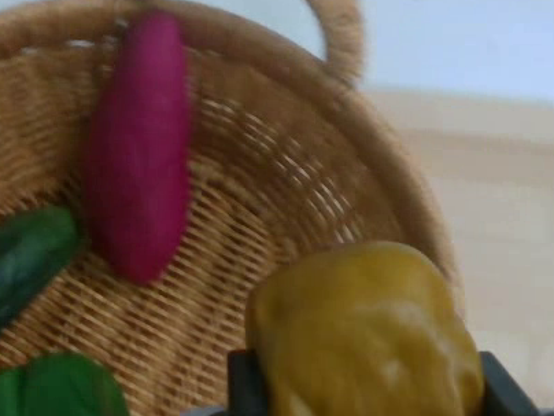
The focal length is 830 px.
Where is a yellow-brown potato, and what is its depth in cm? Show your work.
Position in the image: (368, 374)
Endpoints: (269, 391), (481, 376)
Apparent size = √((481 − 269)² + (391 − 376)²) = 213 px
Physical size ≈ 4.1 cm
Depth = focal length × physical size / apparent size = 830 × 4.1 / 213 = 16.0 cm
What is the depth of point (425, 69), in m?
0.408
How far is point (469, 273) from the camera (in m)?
0.381
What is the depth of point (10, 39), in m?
0.347
